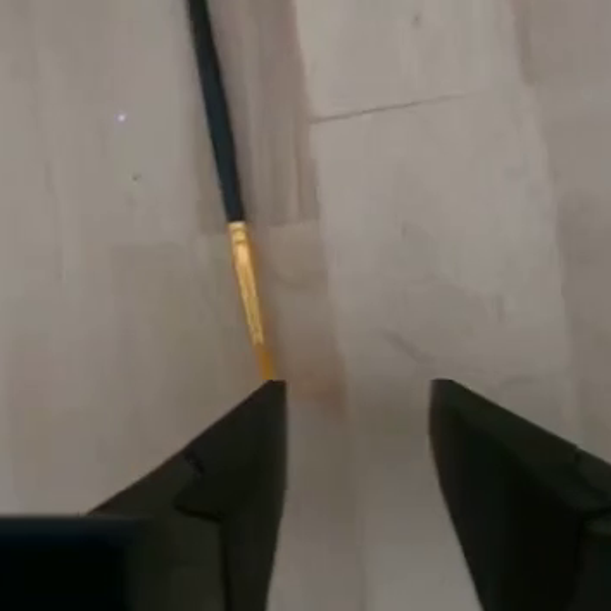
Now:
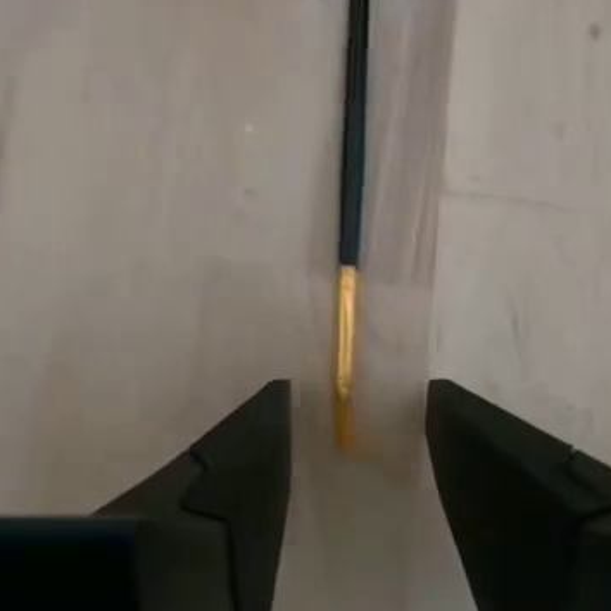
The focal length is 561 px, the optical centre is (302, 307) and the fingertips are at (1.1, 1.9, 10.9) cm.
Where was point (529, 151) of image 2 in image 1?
[387, 52]
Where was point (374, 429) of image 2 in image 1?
[295, 364]
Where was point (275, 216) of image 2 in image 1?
[162, 193]
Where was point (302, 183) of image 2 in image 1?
[179, 154]
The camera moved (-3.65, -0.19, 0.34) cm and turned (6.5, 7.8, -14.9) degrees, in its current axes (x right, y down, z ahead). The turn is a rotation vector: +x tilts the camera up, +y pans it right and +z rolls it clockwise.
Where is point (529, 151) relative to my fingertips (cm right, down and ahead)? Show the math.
In image 1: (387, 52)
Lens distortion: small
Corrected for the turn = (387, 52) rotated by (-6.5, -7.8, 14.9) degrees = (360, 147)
Shift in x = 360 - 529 = -169 px
Pixels from centre = 360 - 302 = 58 px
Depth = (focal length × move right - pixels from centre × move ahead) / shift = (561 × (-3.65) - 58 × 0.34) / (-169) = (-2047.65 - 19.72) / (-169) = -2067.37 / (-169) = 12.2 cm
Right of the camera = (x - centre x) × depth / focal length = (529 - 302) × 12.2 / 561 = 4.9 cm
Down from the camera = (y - centre y) × depth / focal length = (151 - 307) × 12.2 / 561 = -3.4 cm
From the fingertips = (right, down, depth) - fingertips = (4.9, -3.4, 12.2) - (1.1, 1.9, 10.9) = (3.8, -5.3, 1.3) cm
If I closed now, would that point be between the fingertips? no
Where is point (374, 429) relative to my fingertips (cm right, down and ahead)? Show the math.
In image 1: (295, 364)
Lens distortion: small
Corrected for the turn = (295, 364) rotated by (-6.5, -7.8, 14.9) degrees = (195, 416)
Shift in x = 195 - 374 = -179 px
Pixels from centre = 195 - 302 = -107 px
Depth = (focal length × move right - pixels from centre × move ahead) / shift = (561 × (-3.65) - (-107) × 0.34) / (-179) = (-2047.65 - (-36.38)) / (-179) = -2011.27 / (-179) = 11.2 cm
Right of the camera = (x - centre x) × depth / focal length = (374 - 302) × 11.2 / 561 = 1.4 cm
Down from the camera = (y - centre y) × depth / focal length = (429 - 307) × 11.2 / 561 = 2.4 cm
From the fingertips = (right, down, depth) - fingertips = (1.4, 2.4, 11.2) - (1.1, 1.9, 10.9) = (0.3, 0.5, 0.3) cm
If I closed now, would that point be between the fingertips? yes
